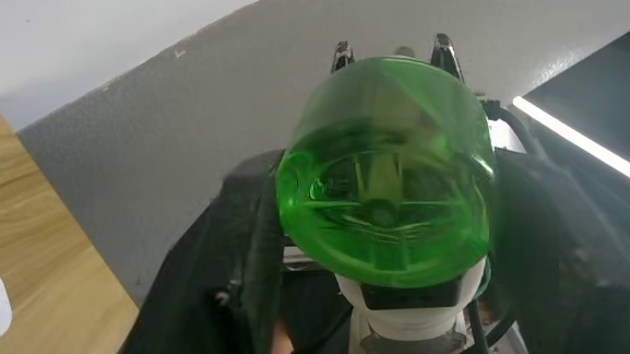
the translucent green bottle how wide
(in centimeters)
3.9 cm
